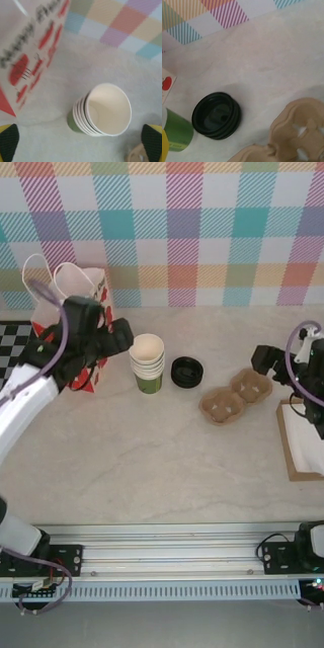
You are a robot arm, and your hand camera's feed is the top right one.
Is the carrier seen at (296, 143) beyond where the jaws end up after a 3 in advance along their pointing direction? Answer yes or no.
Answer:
yes
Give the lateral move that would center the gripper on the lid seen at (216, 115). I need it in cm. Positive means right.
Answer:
-8.3
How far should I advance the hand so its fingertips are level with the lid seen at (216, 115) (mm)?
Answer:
228
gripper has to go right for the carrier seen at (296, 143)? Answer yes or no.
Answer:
yes
